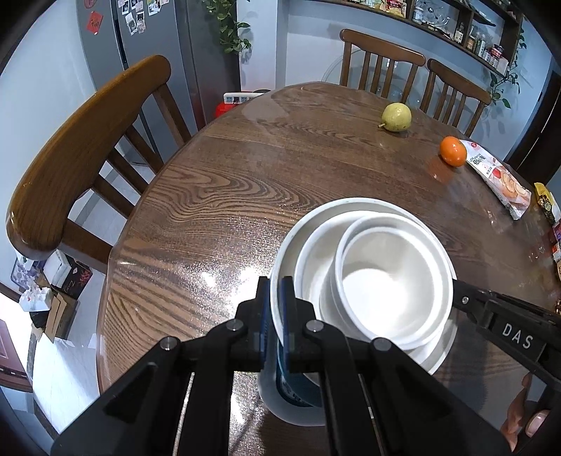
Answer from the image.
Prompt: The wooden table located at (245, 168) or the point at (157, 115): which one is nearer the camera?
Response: the wooden table located at (245, 168)

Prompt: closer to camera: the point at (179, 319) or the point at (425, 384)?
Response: the point at (425, 384)

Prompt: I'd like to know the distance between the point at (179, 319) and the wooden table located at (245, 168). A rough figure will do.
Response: 20 centimetres

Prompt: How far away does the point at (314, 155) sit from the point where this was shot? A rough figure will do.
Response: 29 centimetres

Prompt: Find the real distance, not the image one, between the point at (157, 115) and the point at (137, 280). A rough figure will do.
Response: 116 centimetres

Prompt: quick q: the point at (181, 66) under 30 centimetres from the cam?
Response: no

